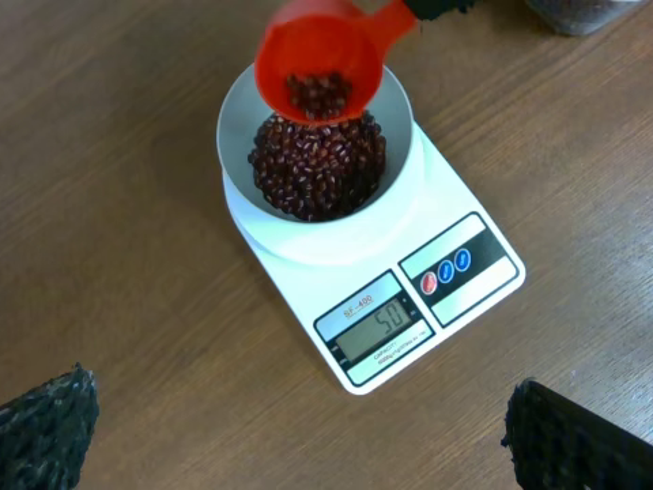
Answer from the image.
- range to the spot at pixel column 504, row 146 (m): 0.348
- dist the scale at column 459, row 278 to the spot at pixel column 335, row 410 (m): 0.129
- distance camera to the spot at pixel column 607, row 327 (m): 0.320
- the scale at column 459, row 278 z distance from camera (m): 0.314
- the spot at pixel column 335, row 410 depth estimate (m): 0.319
- the spot at pixel column 237, row 347 depth from viewpoint (m): 0.330
